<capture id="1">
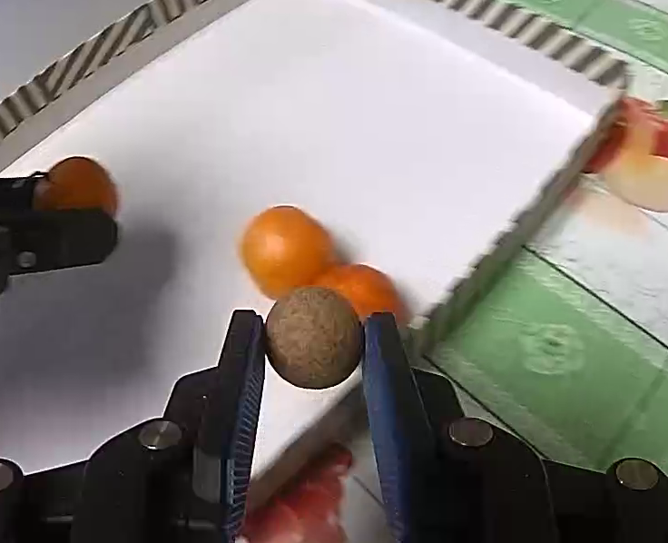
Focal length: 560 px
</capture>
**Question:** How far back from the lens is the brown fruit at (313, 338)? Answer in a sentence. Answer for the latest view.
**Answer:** The brown fruit at (313, 338) sits about 11.7 cm away.

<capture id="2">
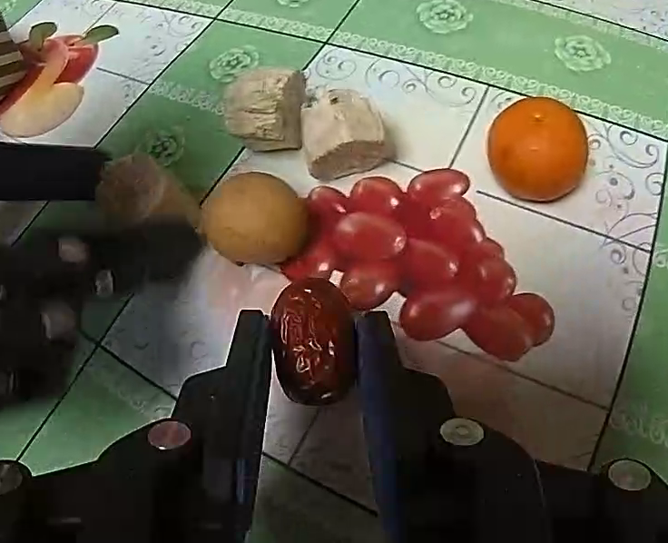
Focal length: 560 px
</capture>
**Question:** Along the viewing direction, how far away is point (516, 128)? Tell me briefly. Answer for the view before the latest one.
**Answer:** Close to 23.7 cm.

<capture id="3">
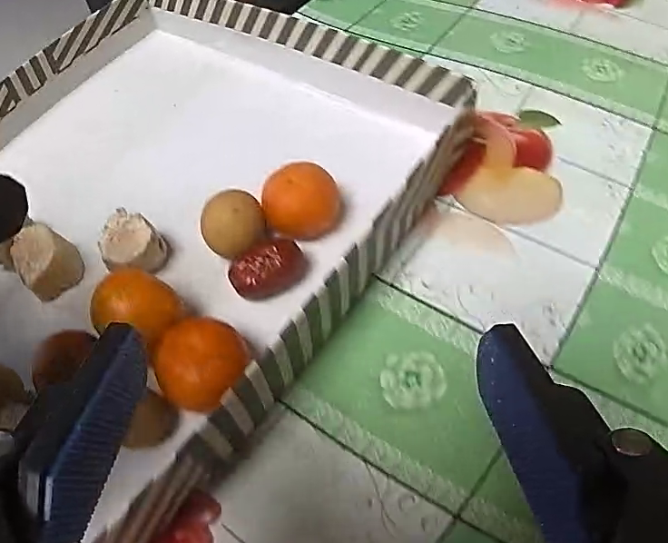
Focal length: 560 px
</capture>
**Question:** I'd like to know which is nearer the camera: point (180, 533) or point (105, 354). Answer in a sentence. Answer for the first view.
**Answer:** Point (180, 533) sits closer.

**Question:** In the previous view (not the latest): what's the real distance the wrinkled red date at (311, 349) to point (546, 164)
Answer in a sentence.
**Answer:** It's about 8.2 cm.

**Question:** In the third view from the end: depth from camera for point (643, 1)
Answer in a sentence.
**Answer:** It's roughly 28.4 cm from the lens.

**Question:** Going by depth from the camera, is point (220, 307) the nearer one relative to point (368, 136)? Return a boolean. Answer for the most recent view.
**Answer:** True

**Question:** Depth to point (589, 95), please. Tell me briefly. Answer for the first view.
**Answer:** Close to 22.7 cm.

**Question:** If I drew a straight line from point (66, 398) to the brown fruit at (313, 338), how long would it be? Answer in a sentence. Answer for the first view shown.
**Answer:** I get 13.3 cm.

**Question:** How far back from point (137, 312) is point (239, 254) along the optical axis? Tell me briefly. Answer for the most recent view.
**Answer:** Approximately 3.2 cm.

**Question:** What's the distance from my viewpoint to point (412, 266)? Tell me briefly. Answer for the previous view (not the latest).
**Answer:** 15.6 cm.

